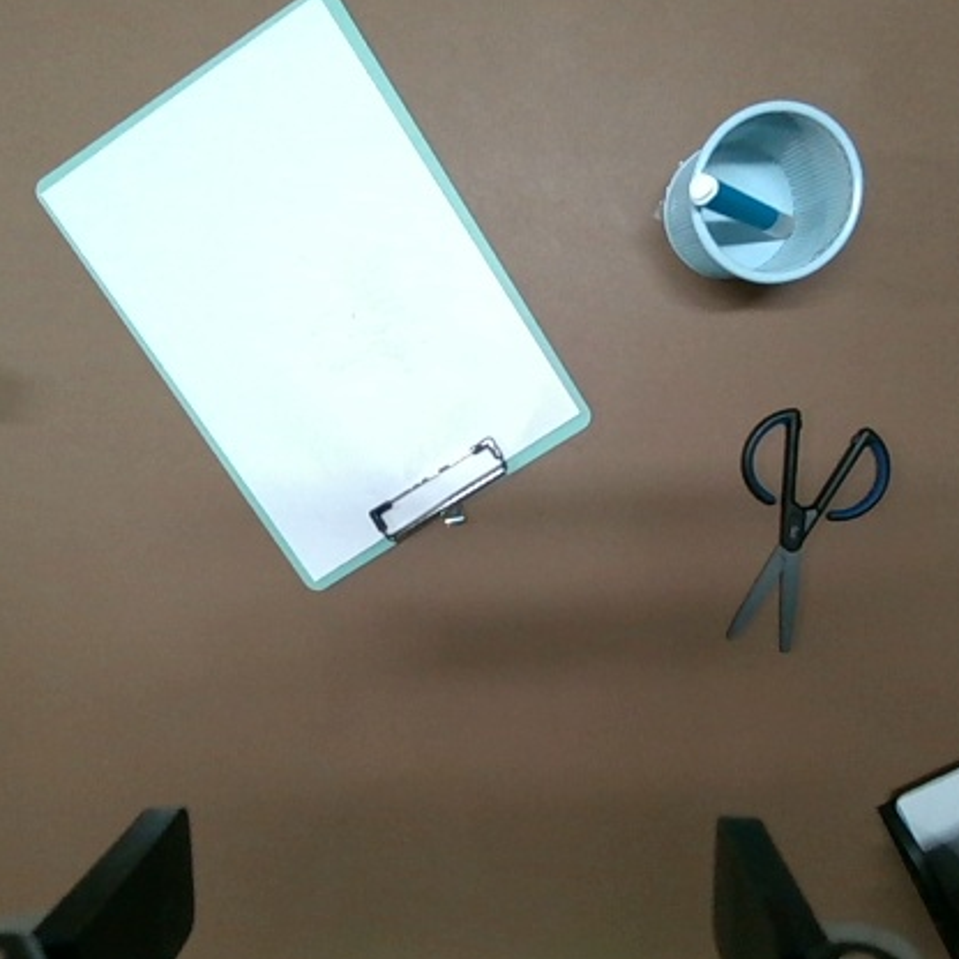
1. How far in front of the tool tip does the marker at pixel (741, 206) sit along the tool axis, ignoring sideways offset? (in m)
0.339 m
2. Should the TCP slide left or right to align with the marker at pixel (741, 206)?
right
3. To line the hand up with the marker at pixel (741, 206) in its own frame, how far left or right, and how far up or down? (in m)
0.133 m right and 0.187 m up
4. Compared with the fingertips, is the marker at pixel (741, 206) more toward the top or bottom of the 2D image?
top
